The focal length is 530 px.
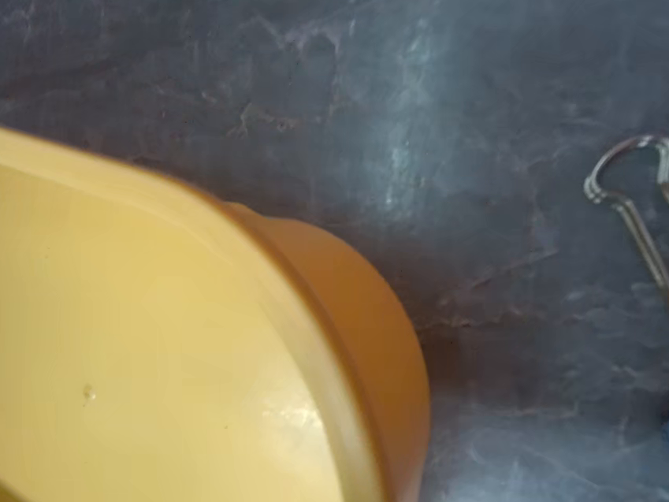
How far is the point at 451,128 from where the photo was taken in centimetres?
16.2

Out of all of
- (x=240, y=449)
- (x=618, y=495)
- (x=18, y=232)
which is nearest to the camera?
(x=618, y=495)

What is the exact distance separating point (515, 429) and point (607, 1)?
0.377 feet

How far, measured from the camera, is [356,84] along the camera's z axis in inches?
6.80

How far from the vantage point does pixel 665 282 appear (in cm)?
14.3

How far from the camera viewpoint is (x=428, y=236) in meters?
0.165

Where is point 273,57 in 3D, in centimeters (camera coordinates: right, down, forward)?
(-2.1, -6.2, 18.3)

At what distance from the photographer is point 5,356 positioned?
206mm

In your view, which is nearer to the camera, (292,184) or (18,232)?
(292,184)

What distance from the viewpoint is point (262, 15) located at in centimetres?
18.4

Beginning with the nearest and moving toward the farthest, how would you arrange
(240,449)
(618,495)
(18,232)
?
(618,495) → (240,449) → (18,232)

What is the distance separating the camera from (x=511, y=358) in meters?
0.157

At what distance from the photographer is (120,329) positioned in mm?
186

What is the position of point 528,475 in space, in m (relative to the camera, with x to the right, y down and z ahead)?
(0.057, 0.061, 0.155)

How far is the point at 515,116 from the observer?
0.157 meters

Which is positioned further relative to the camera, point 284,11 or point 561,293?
point 284,11

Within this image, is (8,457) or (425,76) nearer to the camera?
(425,76)

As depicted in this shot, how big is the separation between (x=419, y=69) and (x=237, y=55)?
66 millimetres

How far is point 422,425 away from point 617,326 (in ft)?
0.199

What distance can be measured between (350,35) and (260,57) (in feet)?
0.108

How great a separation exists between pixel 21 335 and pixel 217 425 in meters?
0.091

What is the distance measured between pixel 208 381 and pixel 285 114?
8.8cm

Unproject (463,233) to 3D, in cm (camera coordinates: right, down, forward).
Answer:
(3.9, -0.5, 16.1)
